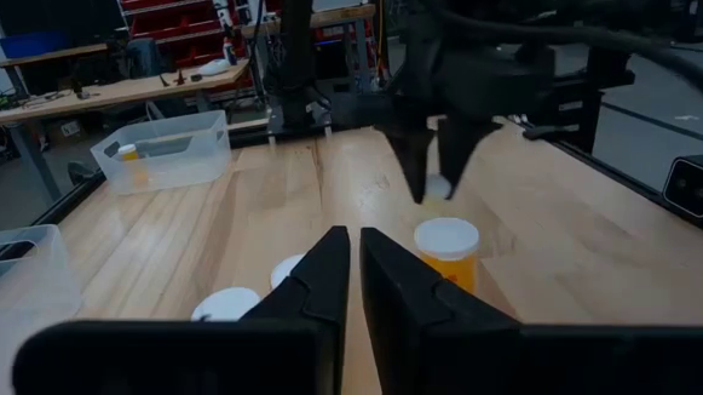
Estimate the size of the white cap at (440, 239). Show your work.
True span ~ 4.4 cm
Opposite edges: (415, 239), (478, 239)
Span in pixels = 478 - 415 = 63 px
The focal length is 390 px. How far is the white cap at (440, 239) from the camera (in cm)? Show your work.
Distance from the camera = focal length * true span / span in pixels = 390 * 4.4 / 63 = 27.2 cm
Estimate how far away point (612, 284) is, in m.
0.306
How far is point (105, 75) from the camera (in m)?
2.700
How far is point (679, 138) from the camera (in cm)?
214.8
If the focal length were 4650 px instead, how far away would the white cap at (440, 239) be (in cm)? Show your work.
Distance from the camera = focal length * true span / span in pixels = 4650 * 4.4 / 63 = 324.8 cm
